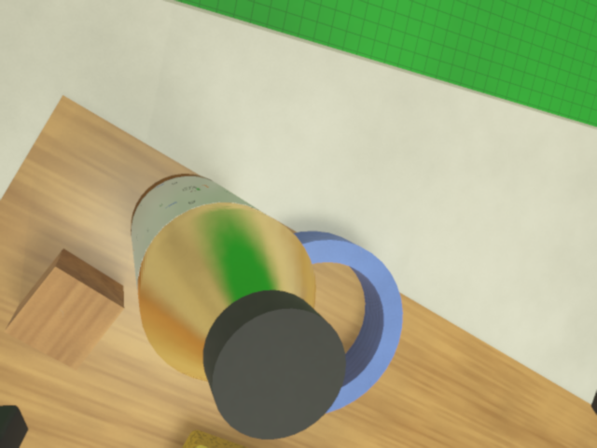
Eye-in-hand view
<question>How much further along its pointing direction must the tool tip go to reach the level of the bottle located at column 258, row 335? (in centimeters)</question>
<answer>1.9 cm</answer>
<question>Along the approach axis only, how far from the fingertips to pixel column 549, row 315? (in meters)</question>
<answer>0.215 m</answer>
